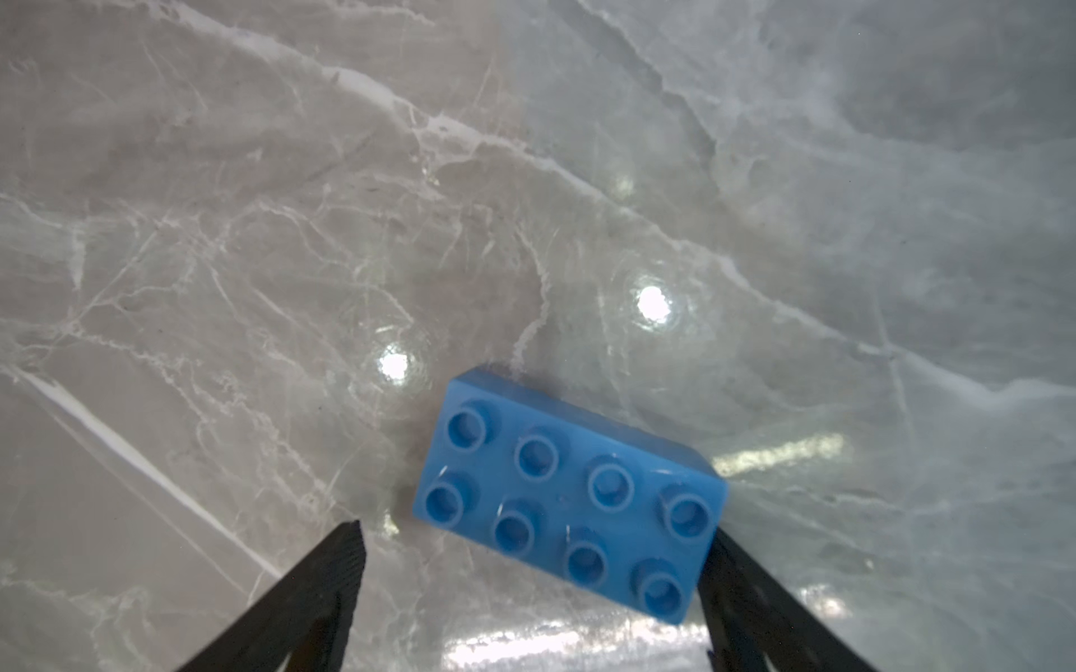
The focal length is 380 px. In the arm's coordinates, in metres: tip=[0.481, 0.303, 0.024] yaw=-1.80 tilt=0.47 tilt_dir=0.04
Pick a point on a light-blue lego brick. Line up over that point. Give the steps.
Light-blue lego brick: pixel (570, 500)
Spot straight below the gripper: (528, 543)
Offset right in the image ≈ 0.011 m
Offset up in the image ≈ 0.016 m
Image right, in the arm's axes = (cos(yaw), sin(yaw)) = (cos(-1.80), sin(-1.80)) = (-0.227, -0.974)
Image up, in the arm's axes = (-sin(yaw), cos(yaw)) = (0.974, -0.227)
Move = offset right × image right + offset up × image up = 0.011 × (-0.227, -0.974) + 0.016 × (0.974, -0.227) = (0.013, -0.014) m
Target = tip + move = (0.481, 0.303) + (0.013, -0.014) = (0.494, 0.289) m
Distance to move = √(0.013² + (-0.014)²) = 0.019 m
Lined up already (within 0.02 m)? 0.019 < 0.02, so yes
